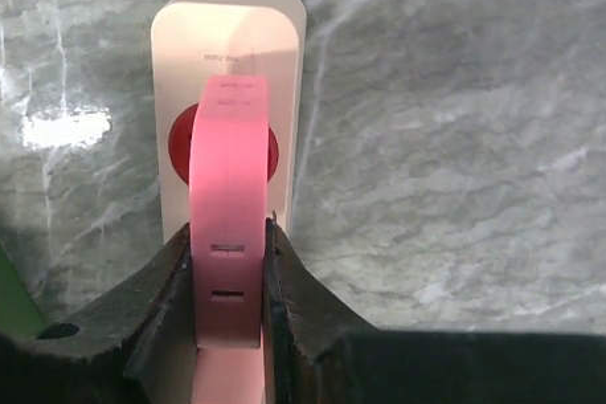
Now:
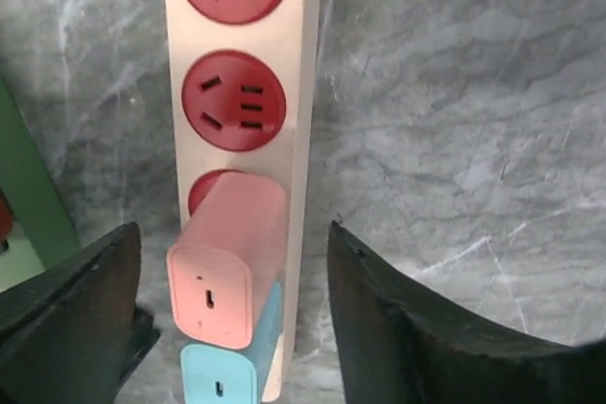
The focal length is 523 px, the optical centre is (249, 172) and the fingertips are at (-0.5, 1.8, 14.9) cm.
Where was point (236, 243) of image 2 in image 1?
[239, 403]
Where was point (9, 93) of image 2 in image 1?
out of view
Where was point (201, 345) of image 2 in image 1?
out of view
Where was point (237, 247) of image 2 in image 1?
out of view
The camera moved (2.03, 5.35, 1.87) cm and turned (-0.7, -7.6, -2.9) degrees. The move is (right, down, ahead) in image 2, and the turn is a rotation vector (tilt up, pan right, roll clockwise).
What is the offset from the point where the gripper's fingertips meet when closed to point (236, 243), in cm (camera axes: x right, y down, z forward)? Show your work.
Match in image 1: (239, 403)
Lens distortion: small
Without the rotation = (239, 403) rotated by (0.7, 7.6, 2.9) degrees = (297, 397)
Shift in y = 397 - 243 = 154 px
Pixels from centre = 397 - 172 = 225 px
Depth = (focal length × move down - pixels from centre × move ahead) / shift = (523 × 5.35 - 225 × 1.87) / 154 = (2798.05 - 420.75) / 154 = 2377.3 / 154 = 15.4 cm
Right of the camera = (x - centre x) × depth / focal length = (236 - 249) × 15.4 / 523 = -0.4 cm
Down from the camera = (y - centre y) × depth / focal length = (243 - 172) × 15.4 / 523 = 2.1 cm
Offset = (right, down, depth) - fingertips = (-0.4, 2.1, 15.4) - (-0.5, 1.8, 14.9) = (0.1, 0.3, 0.5) cm
Between the fingers? yes
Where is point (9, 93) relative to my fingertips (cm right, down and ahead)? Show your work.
Match in image 1: out of view, so can't triangulate
Depth ≈ 24.1 cm
Right of the camera = (x - centre x) × depth / focal length = (9 - 249) × 24.1 / 523 = -11.1 cm
Down from the camera = (y - centre y) × depth / focal length = (93 - 172) × 24.1 / 523 = -3.6 cm
Offset = (right, down, depth) - fingertips = (-11.1, -3.6, 24.1) - (-0.5, 1.8, 14.9) = (-10.6, -5.4, 9.2) cm
Between the fingers? no
